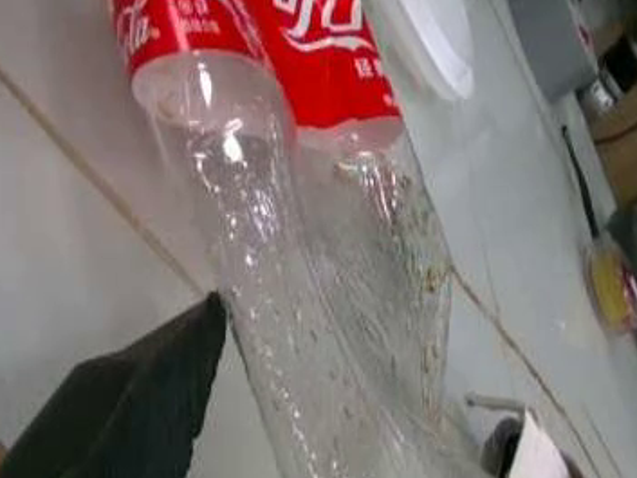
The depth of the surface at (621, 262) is 45cm.
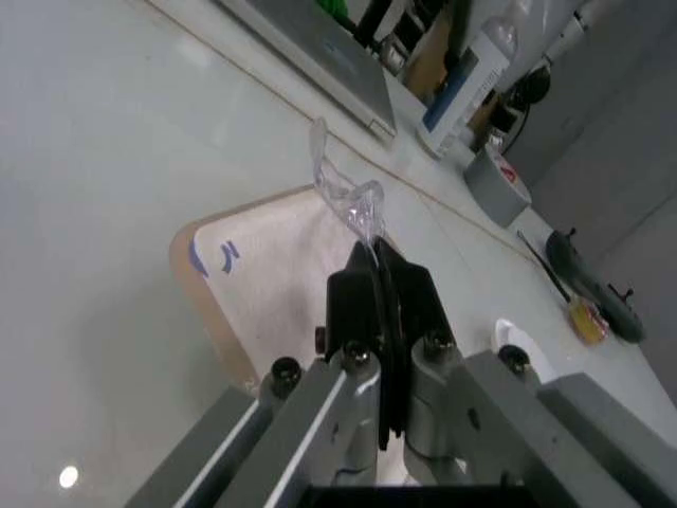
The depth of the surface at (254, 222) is 20cm.
